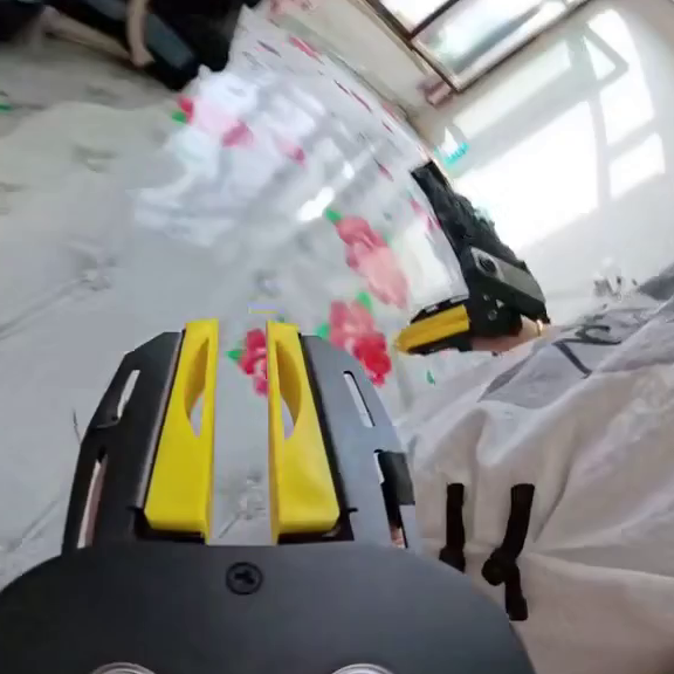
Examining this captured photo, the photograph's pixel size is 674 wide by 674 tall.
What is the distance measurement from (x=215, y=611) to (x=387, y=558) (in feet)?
0.105

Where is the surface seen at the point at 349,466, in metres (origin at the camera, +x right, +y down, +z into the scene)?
(0.004, 0.031, 0.076)

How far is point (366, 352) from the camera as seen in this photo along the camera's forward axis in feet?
1.771

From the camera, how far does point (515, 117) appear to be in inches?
78.58

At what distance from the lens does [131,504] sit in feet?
0.177

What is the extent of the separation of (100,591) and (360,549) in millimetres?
47

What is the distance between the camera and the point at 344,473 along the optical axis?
2.91 inches

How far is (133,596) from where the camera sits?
0.121 ft

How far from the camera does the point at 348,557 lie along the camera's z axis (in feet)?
0.174

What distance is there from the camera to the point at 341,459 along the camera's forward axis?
0.077 metres

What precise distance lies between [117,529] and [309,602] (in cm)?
4.0

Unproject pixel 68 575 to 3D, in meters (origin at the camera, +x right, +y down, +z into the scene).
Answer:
(-0.043, 0.043, 0.034)

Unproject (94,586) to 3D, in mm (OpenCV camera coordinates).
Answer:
(-37, 44, 35)

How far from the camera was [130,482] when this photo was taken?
0.058 meters

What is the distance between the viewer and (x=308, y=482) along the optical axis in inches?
2.77

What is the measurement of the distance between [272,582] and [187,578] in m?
0.014
